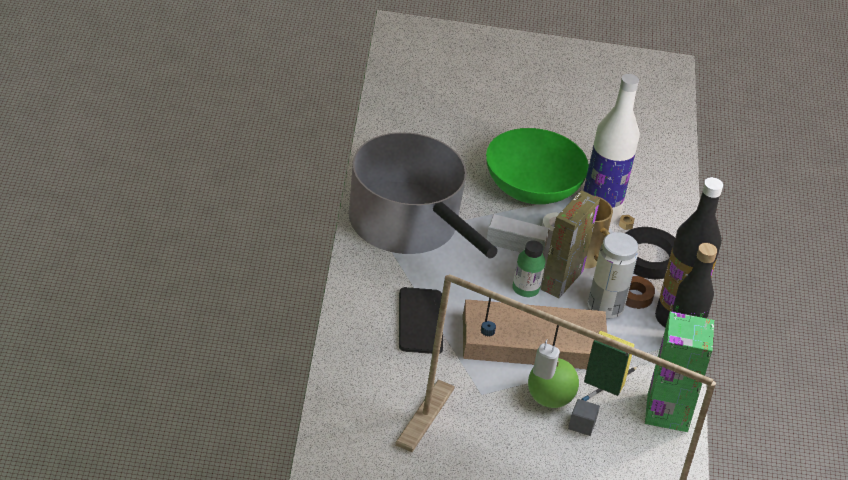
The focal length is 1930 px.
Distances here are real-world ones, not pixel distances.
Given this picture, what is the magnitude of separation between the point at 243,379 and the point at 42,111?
1033 mm

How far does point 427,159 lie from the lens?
3.477m

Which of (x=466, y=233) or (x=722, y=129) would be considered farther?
(x=722, y=129)

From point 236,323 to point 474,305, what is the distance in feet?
3.897

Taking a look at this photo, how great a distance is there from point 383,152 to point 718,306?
4.467ft

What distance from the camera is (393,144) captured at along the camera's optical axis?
3459 mm

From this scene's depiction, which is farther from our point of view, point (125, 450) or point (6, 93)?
point (6, 93)

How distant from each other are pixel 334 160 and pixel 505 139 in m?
1.269

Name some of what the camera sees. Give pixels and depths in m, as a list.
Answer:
- box [570, 244]: 3.255 m
- bottle [529, 270]: 3.291 m

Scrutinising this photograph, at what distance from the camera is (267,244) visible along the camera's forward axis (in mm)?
4528

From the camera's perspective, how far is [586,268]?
340.5 centimetres

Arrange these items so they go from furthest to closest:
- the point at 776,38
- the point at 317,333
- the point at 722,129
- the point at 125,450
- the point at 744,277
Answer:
the point at 776,38 > the point at 722,129 > the point at 744,277 > the point at 125,450 > the point at 317,333

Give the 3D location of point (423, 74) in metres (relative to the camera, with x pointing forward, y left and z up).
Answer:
(3.781, 0.001, 0.324)

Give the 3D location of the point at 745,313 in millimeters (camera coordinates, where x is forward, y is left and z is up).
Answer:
(4537, -754, -172)

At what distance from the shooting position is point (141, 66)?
16.357 ft

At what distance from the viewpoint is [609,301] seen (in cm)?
328.1

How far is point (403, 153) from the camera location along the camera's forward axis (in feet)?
11.407

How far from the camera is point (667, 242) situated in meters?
3.451
